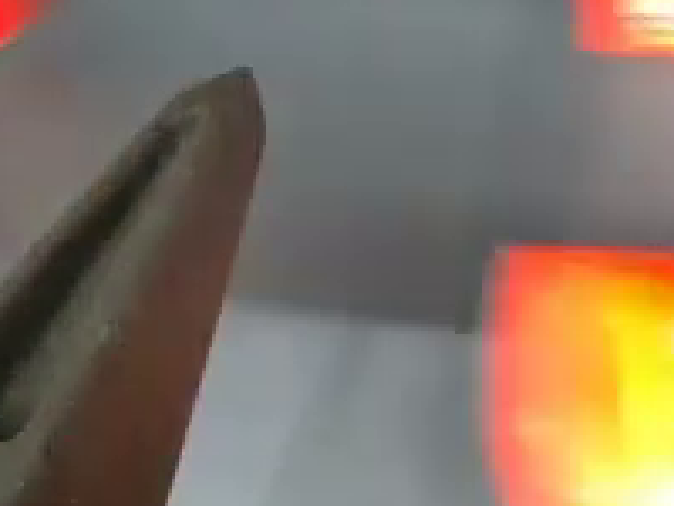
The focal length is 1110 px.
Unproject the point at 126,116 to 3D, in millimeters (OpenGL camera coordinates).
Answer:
(-74, 51, -433)

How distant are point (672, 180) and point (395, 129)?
0.331 feet

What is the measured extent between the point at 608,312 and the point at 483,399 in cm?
10.9

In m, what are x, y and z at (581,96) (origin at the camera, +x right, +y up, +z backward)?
(0.088, 0.057, -0.395)

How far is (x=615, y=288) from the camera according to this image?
233 millimetres

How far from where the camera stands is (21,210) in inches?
16.29

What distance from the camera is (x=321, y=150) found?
15.88 inches

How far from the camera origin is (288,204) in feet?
1.286

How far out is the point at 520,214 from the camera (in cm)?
37.0

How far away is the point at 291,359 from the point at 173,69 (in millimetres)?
142

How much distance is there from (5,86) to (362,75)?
0.133 meters

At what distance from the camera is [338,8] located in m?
0.446

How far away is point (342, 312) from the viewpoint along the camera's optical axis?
36.3 cm

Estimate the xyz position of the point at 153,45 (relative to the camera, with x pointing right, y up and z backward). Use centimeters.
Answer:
(-6.8, 8.1, -45.2)

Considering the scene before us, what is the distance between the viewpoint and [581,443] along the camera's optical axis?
0.746 feet

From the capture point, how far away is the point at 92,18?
1.530 feet
